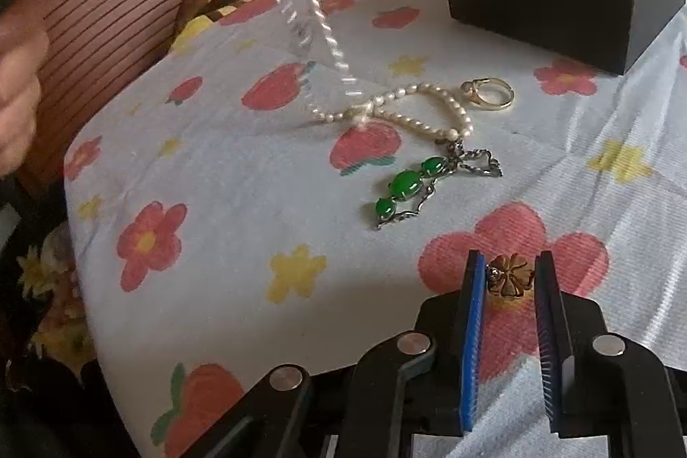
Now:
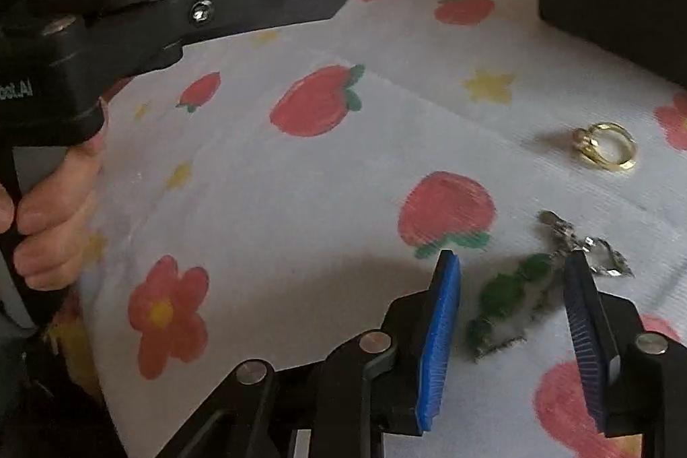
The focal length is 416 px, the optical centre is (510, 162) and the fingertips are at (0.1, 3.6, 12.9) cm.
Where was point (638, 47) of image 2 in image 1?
[525, 27]
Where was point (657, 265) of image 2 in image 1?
[524, 168]
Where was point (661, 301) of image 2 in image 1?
[525, 191]
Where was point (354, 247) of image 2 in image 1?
[299, 175]
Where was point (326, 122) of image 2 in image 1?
[284, 100]
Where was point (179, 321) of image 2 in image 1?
[160, 244]
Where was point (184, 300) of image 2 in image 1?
[166, 227]
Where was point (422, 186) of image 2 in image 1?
[350, 132]
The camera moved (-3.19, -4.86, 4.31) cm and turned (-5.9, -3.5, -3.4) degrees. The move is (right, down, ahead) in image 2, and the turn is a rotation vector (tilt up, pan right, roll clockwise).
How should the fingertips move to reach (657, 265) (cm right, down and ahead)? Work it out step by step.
In image 1: (524, 168)
Lens distortion: small
Without the rotation = (524, 168) rotated by (5.9, 3.5, 3.4) degrees = (551, 127)
Parallax in y = 127 - 265 = -138 px
Pixels from centre = 127 - 162 = -35 px
Depth = (focal length * move down - pixels from centre * move ahead) / parallax = (416 * (-4.86) - (-35) * 4.31) / (-138) = (-2021.76 - (-150.85)) / (-138) = -1870.91 / (-138) = 13.6 cm
Right of the camera: about 5.1 cm
Down from the camera: about 3.6 cm
From the fingertips = (right, down, depth) - fingertips = (5.1, 3.6, 13.6) - (0.1, 3.6, 12.9) = (5.0, 0.0, 0.7) cm
Between the fingers? no
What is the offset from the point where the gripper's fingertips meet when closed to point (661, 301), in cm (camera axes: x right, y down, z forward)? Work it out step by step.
In image 1: (525, 191)
Lens distortion: too large to triangulate
Depth by eye: about 12.1 cm
Right of the camera: about 4.8 cm
Down from the camera: about 4.4 cm
From the fingertips = (right, down, depth) - fingertips = (4.8, 4.4, 12.1) - (0.1, 3.6, 12.9) = (4.7, 0.8, -0.8) cm
Between the fingers? maybe
